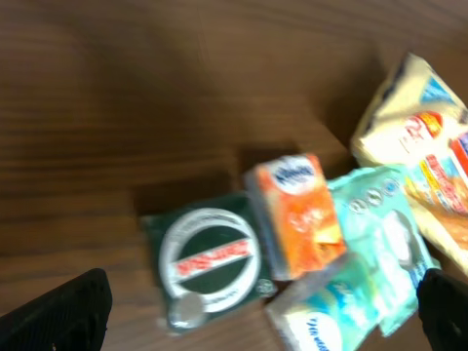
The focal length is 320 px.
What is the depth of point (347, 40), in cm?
30.6
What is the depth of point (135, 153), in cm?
18.7
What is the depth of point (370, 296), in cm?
21.1
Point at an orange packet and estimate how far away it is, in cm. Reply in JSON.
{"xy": [286, 181], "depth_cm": 19.8}
